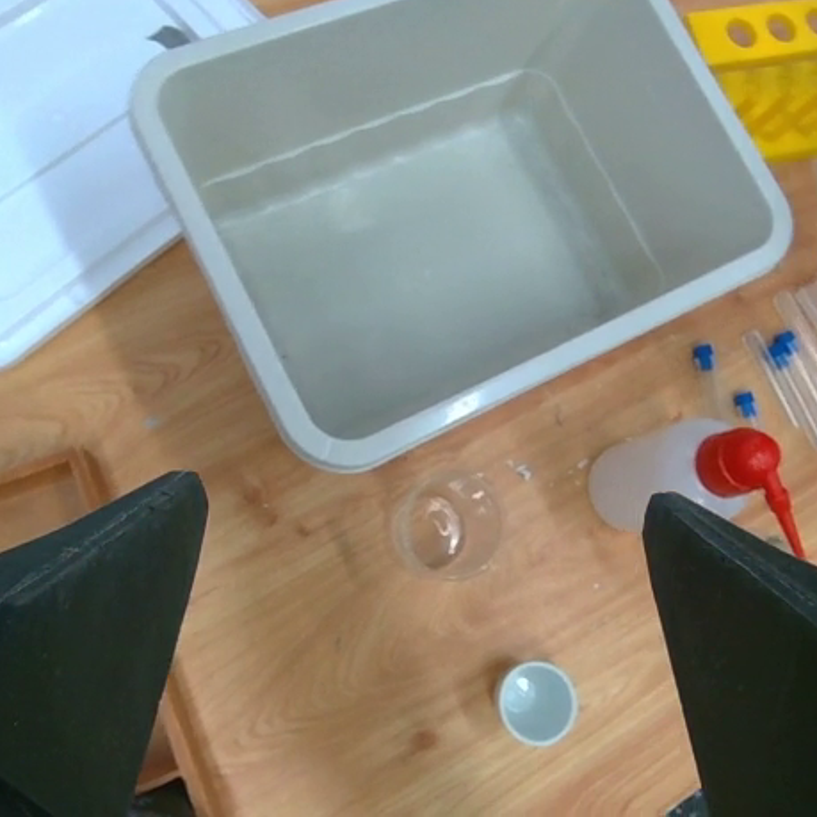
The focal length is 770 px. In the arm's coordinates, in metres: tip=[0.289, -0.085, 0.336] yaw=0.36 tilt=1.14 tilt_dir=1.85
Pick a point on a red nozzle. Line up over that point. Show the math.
Red nozzle: at (737, 452)
Going straight down, the gripper lands at: (323, 566)
Error right in the picture: about 0.190 m
Error up in the picture: about 0.053 m
Picture right, in the arm's axes = (cos(yaw), sin(yaw)) = (cos(0.36), sin(0.36)) = (0.936, 0.352)
Picture up, in the arm's axes = (-sin(yaw), cos(yaw)) = (-0.352, 0.936)
Move = error right * picture right + error up * picture up = 0.190 * (0.936, 0.352) + 0.053 * (-0.352, 0.936) = (0.159, 0.116) m
New position = tip + move = (0.289, -0.085) + (0.159, 0.116) = (0.448, 0.031) m
Length of the move = sqrt(0.159^2 + 0.116^2) = 0.197 m
Lined up to begin with (within 0.02 m)? 0.197 >= 0.02, so no
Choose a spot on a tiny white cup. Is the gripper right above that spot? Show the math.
Tiny white cup: at (538, 693)
Going straight down, the gripper lands at: (323, 566)
Error right in the picture: about 0.127 m
Error up in the picture: about -0.069 m
Picture right, in the arm's axes = (cos(yaw), sin(yaw)) = (cos(0.36), sin(0.36)) = (0.936, 0.352)
Picture up, in the arm's axes = (-sin(yaw), cos(yaw)) = (-0.352, 0.936)
Move = error right * picture right + error up * picture up = 0.127 * (0.936, 0.352) + (-0.069) * (-0.352, 0.936) = (0.143, -0.020) m
New position = tip + move = (0.289, -0.085) + (0.143, -0.020) = (0.432, -0.105) m
Length of the move = sqrt(0.143^2 + (-0.020)^2) = 0.144 m
Lined up (within 0.02 m)? 0.144 >= 0.02, so no
